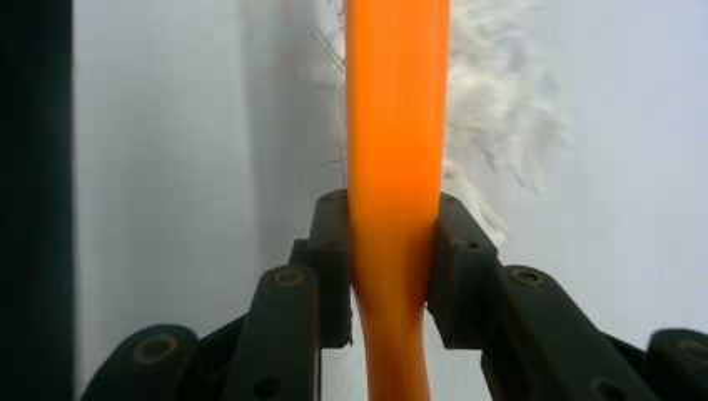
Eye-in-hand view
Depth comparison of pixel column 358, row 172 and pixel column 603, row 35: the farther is pixel column 603, row 35.
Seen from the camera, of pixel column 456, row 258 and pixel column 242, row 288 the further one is pixel column 242, row 288.
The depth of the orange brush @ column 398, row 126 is 8 cm.
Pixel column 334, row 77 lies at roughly 19 cm from the camera.
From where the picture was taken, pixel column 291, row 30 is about 19 cm away.
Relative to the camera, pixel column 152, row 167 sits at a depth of 18 cm.
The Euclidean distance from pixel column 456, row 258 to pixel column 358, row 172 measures 3 cm.
